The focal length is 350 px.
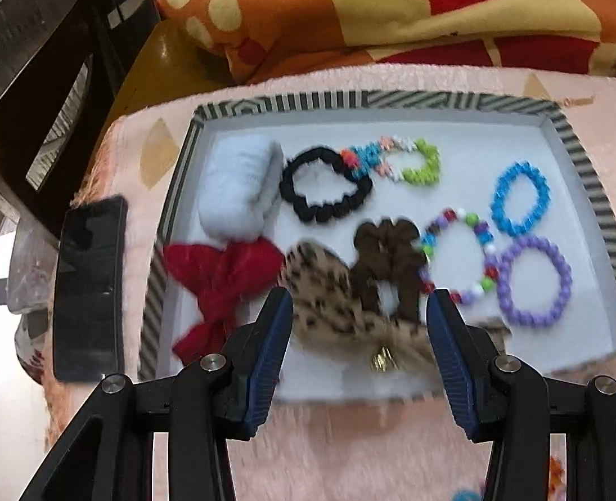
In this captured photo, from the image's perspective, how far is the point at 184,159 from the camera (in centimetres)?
25.3

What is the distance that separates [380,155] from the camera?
10.49 inches

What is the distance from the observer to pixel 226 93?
293mm

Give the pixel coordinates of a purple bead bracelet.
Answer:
(534, 281)

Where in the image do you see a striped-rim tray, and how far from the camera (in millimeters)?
[596,186], 197 millimeters

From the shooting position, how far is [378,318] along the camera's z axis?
0.20 m

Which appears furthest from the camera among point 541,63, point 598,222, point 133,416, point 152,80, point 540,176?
point 152,80

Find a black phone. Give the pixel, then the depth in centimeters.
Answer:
(90, 287), 24.2 centimeters

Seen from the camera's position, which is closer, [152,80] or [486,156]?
[486,156]

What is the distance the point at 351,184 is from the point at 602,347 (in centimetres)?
23.1

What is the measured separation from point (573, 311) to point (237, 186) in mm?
251

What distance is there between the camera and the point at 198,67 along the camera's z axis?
1.215 feet

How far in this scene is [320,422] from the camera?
19.3 centimetres

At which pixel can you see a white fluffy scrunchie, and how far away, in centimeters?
(242, 191), 22.2 centimeters

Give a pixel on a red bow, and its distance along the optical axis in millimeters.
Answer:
[222,281], 216 millimeters

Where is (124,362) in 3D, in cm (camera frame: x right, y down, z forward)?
(-13.7, 8.4, 22.1)

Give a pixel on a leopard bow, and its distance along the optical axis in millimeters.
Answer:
[332, 298], 187 millimeters

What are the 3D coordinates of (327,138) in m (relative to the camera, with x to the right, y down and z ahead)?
(0.015, -0.094, 0.280)

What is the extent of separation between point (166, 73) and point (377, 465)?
1.504ft

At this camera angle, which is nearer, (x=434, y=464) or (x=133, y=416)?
(x=133, y=416)

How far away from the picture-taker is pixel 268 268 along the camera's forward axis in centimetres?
22.5

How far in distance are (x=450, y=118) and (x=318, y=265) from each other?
19.1 centimetres

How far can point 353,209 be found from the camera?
0.24 meters
